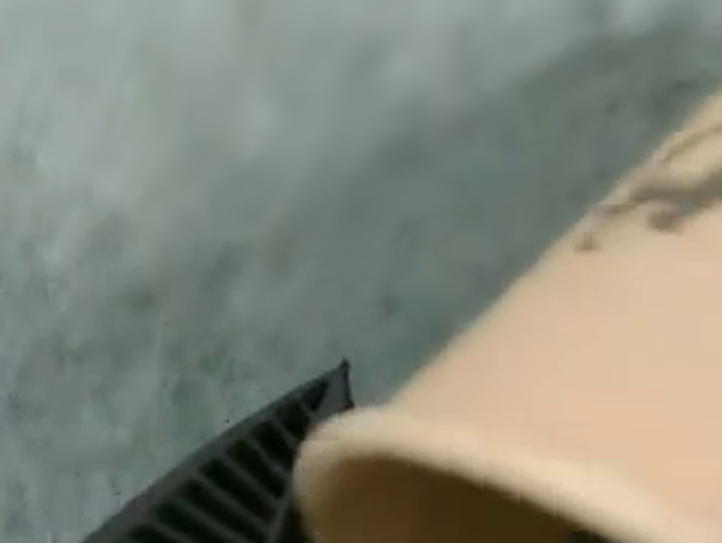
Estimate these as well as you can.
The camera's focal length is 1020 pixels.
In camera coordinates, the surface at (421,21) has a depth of 14.5cm.
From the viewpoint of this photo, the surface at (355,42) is 14.8cm away.
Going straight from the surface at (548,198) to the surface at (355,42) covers 3.6cm.
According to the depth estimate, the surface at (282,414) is 12.5cm from the camera.
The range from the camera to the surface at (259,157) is 15.2cm.
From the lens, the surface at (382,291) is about 14.8cm away.
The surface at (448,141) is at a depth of 14.5cm.
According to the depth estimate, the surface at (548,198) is 14.2cm from the camera.
